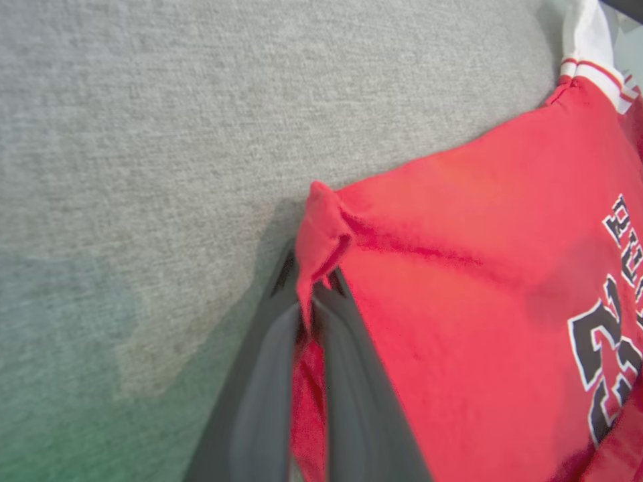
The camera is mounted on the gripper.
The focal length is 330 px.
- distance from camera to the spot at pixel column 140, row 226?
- 7.9 cm.
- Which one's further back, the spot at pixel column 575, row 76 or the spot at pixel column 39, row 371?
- The spot at pixel column 575, row 76.
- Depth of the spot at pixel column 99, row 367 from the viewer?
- 7.0 cm.
